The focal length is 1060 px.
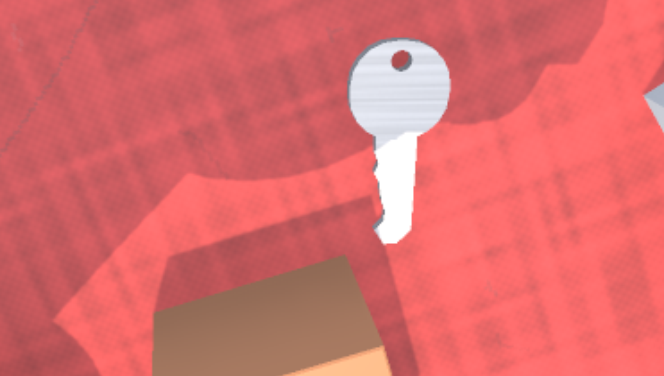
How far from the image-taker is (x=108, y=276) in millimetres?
212

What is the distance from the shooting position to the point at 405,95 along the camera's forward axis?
20.6 cm

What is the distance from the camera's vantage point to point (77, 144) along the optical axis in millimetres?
202

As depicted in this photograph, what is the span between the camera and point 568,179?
0.220 m

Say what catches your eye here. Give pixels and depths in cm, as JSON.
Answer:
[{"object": "key", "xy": [396, 119], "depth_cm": 20.7}]

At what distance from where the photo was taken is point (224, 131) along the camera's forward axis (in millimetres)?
206

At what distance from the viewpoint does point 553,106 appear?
8.45 inches
